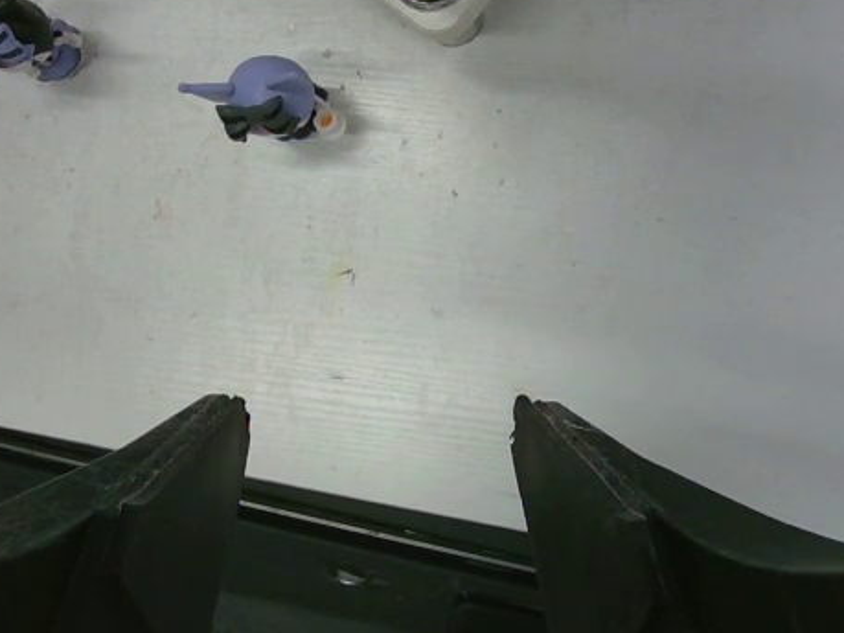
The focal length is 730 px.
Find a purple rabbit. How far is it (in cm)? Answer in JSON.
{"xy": [267, 98], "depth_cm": 28.6}
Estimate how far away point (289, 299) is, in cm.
34.5
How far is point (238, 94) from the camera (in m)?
0.291
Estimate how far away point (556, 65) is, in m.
0.310
